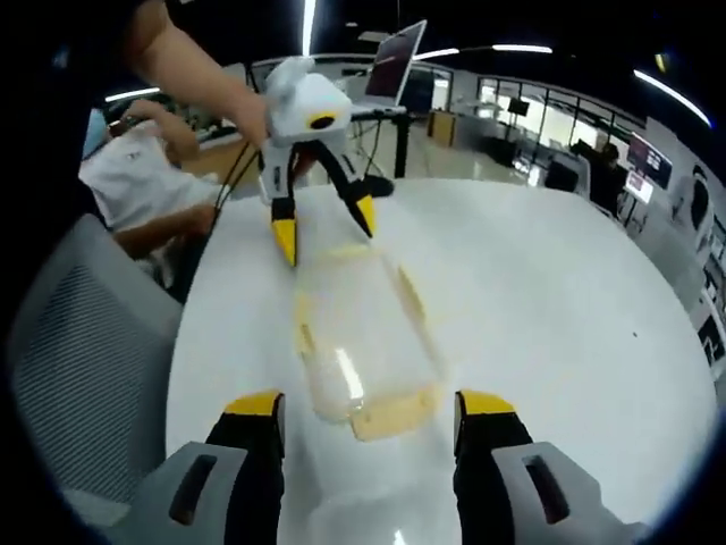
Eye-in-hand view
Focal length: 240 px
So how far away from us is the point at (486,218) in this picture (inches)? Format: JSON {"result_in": 15.1}
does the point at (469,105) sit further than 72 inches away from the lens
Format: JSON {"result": true}
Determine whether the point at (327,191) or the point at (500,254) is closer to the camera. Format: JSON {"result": "point at (500,254)"}
